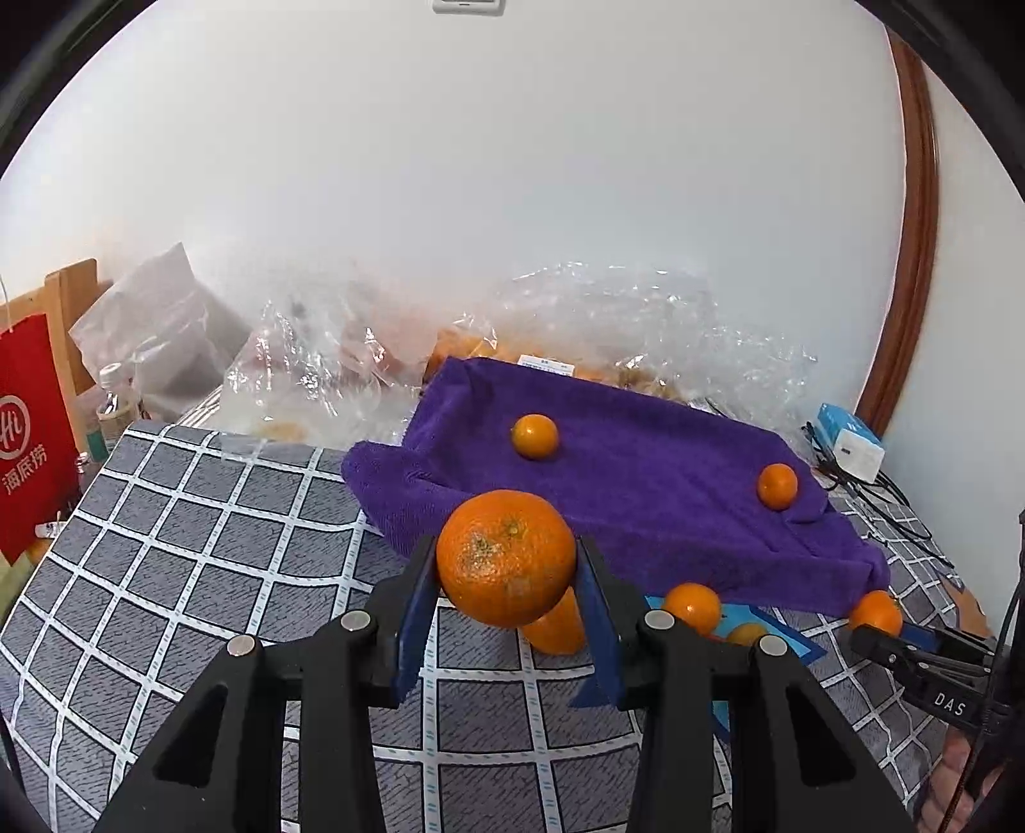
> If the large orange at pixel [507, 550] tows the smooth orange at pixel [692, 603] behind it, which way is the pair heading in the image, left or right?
Left
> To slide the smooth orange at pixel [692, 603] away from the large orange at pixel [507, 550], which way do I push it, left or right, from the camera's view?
Right
